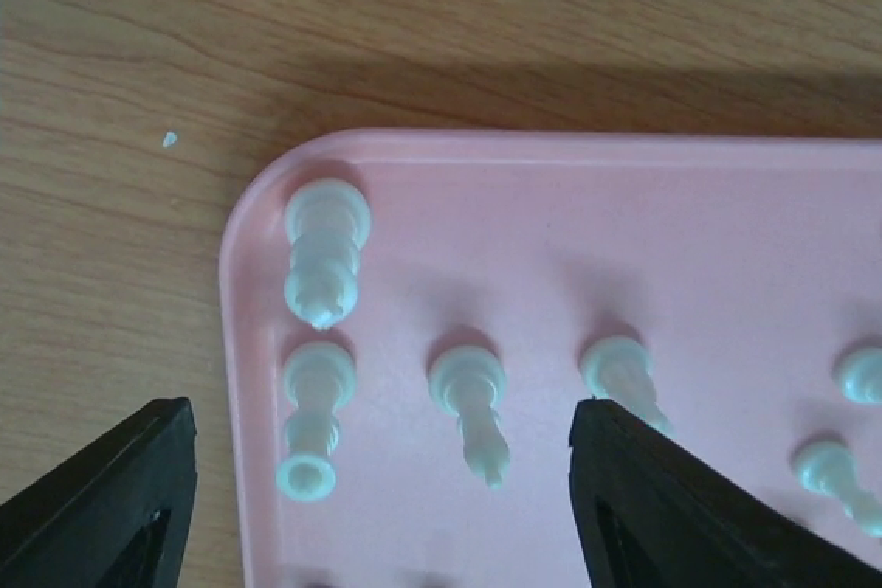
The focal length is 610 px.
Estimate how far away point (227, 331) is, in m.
0.140
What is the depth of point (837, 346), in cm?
15.8
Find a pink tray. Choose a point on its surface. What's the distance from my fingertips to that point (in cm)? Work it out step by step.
Where the fingertips would meet: at (384, 437), depth ≈ 9.5 cm
Pink tray: at (729, 250), depth ≈ 14.8 cm
Ahead = object depth − fingertip depth = 14.8 − 9.5 = 5.3 cm
Right of the fingertips ≈ 8.5 cm
Down from the fingertips ≈ -2.7 cm
Total distance = √(ahead² + right² + down²) = √(5.3² + 8.5² + (-2.7)²) = 10.4 cm
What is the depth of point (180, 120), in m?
0.136
